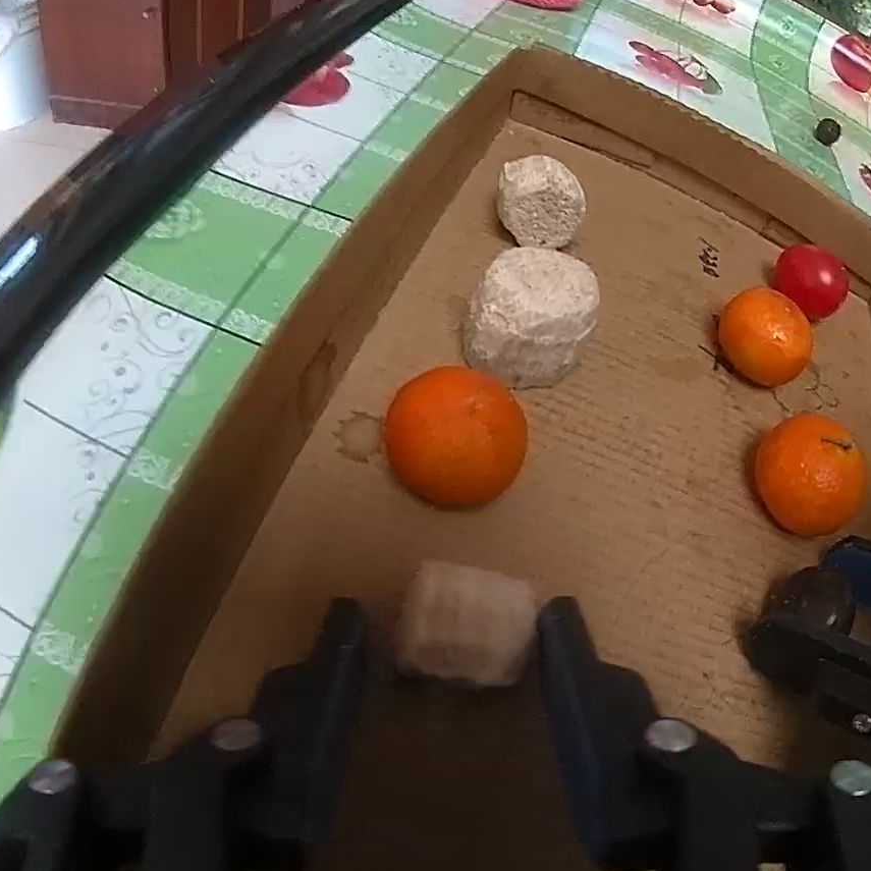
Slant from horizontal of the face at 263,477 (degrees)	77
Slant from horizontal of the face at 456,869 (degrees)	1
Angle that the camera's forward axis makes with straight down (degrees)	32
